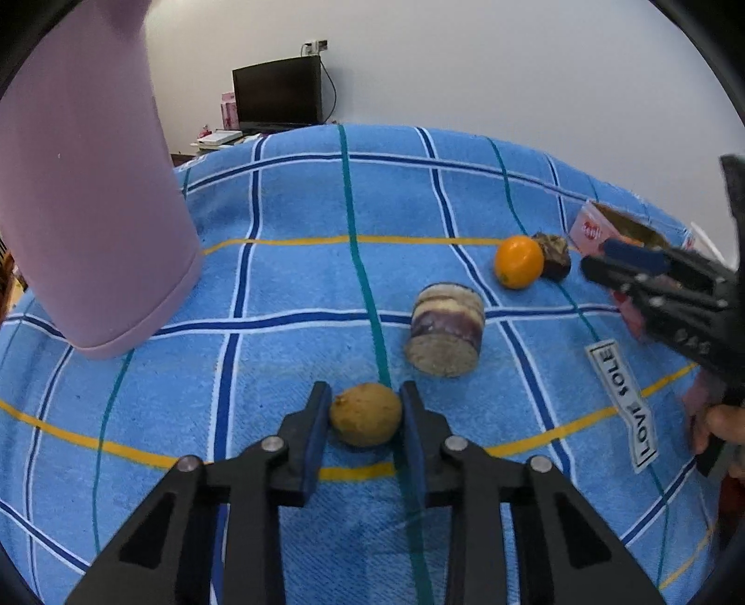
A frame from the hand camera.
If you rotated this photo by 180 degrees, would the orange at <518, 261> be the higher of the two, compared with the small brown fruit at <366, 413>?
no
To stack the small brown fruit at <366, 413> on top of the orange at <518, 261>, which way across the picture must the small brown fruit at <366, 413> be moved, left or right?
right
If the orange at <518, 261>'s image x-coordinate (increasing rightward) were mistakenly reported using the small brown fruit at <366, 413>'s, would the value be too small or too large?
too small
